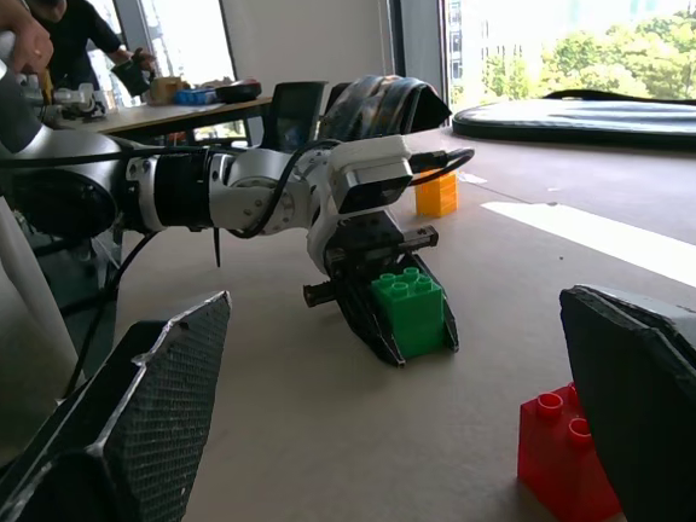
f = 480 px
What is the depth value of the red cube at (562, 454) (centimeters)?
It's 16.5 cm away.
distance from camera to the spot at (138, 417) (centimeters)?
It's about 6.3 cm away.
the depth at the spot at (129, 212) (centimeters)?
About 36.2 cm from the camera.
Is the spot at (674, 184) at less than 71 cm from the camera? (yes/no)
yes
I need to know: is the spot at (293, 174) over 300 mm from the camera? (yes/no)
yes
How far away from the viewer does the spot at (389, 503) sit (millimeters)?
200 mm, roughly.
